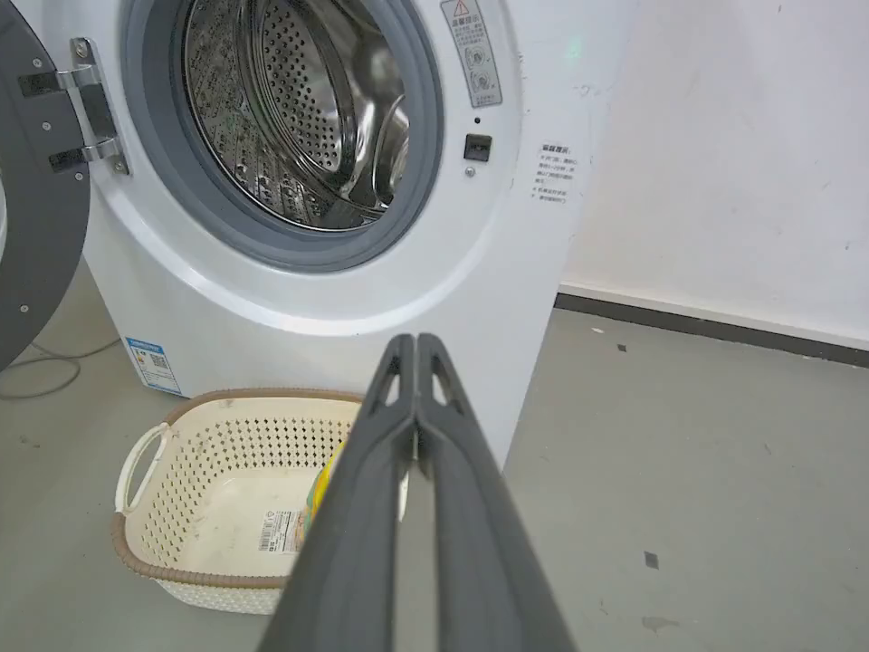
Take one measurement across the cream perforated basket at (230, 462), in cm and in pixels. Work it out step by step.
Actual size: about 24.5 cm
Endpoints: (174, 595), (261, 390)
Size in the image = sqrt((261 - 174)^2 + (595 - 390)^2) = 223 px
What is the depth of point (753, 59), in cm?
66.6
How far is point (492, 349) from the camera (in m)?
0.493
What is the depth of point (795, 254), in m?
0.816
